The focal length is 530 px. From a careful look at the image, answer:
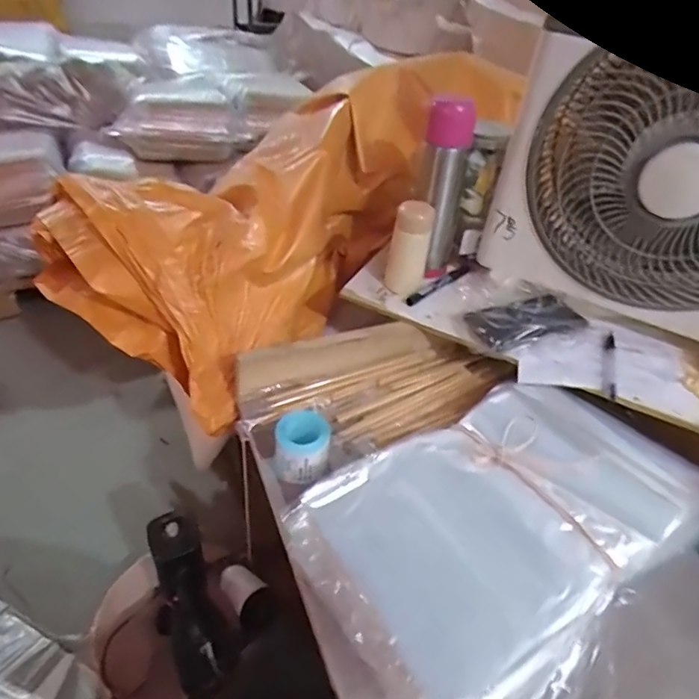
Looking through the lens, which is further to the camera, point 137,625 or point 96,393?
point 96,393

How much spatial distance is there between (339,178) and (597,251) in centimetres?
38.7

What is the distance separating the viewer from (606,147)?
23.54 inches

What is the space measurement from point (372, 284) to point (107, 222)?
0.365 meters

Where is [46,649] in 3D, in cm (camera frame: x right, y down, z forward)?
(-49.3, 48.8, 85.6)

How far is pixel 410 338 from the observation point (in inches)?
27.98

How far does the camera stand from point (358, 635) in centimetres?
43.0

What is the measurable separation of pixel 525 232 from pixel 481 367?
19.1cm

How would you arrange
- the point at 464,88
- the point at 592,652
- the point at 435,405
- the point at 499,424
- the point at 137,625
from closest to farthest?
1. the point at 592,652
2. the point at 499,424
3. the point at 435,405
4. the point at 137,625
5. the point at 464,88

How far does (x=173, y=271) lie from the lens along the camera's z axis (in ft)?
2.190

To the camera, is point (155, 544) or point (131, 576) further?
point (131, 576)

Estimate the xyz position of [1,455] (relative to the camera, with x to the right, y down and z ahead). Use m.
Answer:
(-0.847, 0.257, 1.278)

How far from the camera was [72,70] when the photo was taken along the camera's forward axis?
144.3cm

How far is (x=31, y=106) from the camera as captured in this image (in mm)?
1414

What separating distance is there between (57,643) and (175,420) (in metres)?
0.483

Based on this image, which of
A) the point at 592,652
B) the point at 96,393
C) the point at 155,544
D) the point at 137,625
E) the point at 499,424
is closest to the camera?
the point at 592,652

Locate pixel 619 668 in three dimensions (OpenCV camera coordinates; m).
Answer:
(0.237, 0.280, 0.462)

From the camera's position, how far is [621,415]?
612mm

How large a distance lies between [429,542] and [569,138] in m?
0.496

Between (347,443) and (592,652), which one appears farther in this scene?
(347,443)

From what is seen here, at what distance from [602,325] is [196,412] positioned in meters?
0.564

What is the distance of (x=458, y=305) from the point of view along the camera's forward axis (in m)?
0.744

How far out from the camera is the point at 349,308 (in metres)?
0.859
